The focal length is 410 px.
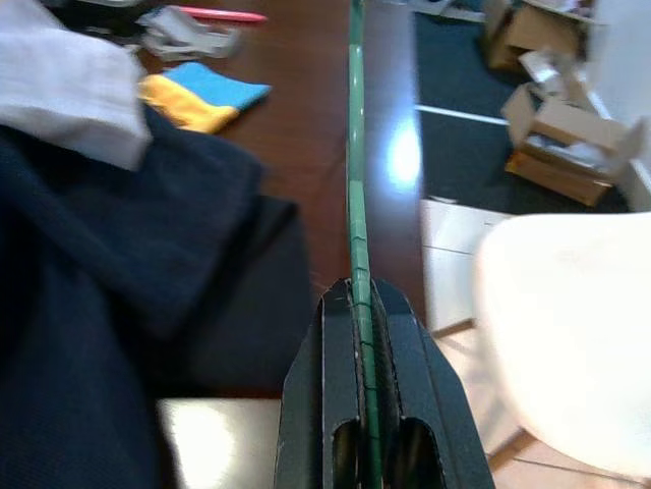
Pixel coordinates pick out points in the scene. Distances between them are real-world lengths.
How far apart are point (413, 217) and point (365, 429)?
22.1 centimetres

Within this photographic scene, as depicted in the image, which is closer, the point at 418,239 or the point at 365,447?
the point at 365,447

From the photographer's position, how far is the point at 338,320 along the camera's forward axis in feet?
0.27

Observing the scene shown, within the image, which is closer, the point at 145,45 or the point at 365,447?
the point at 365,447

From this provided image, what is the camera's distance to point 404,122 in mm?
351

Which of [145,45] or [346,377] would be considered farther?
[145,45]

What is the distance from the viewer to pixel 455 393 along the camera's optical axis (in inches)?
2.75

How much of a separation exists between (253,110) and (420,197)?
149mm

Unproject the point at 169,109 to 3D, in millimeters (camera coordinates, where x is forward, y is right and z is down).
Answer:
(307, -116, -95)

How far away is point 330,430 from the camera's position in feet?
0.21

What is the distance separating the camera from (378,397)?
0.242 feet

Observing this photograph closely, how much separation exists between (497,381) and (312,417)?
480mm

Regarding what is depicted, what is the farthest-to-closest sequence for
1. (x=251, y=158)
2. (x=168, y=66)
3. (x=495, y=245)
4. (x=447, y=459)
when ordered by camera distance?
1. (x=495, y=245)
2. (x=168, y=66)
3. (x=251, y=158)
4. (x=447, y=459)

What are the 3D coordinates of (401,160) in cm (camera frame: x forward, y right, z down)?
(31.8, 5.8, -5.9)

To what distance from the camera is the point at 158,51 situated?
0.37 m

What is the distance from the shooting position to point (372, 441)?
69mm

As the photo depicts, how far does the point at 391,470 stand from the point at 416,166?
0.27 meters

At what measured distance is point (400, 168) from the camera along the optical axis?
0.31 meters

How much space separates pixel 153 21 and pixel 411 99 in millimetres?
241

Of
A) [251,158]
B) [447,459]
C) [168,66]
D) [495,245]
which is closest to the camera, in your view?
[447,459]

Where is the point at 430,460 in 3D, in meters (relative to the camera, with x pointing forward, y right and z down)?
(0.063, 0.016, 0.034)

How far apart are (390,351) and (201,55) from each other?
37.4cm

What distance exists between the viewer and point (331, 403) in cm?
6.6
